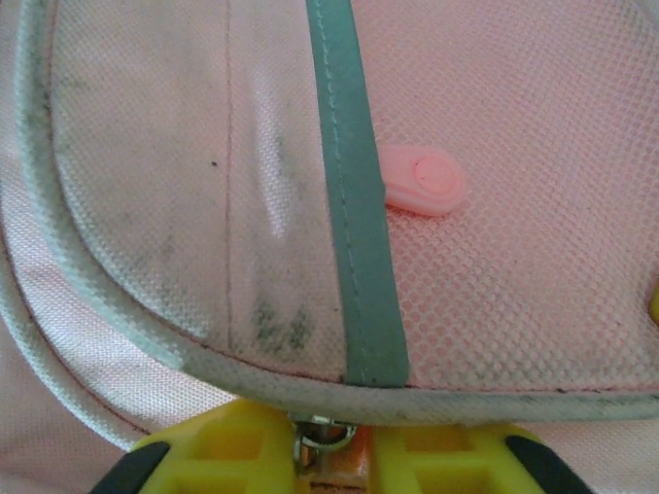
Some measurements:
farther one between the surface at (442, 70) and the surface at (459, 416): surface at (442, 70)
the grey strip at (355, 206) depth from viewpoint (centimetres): 7.2
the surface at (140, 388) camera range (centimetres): 9.0
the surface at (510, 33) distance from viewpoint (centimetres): 9.9
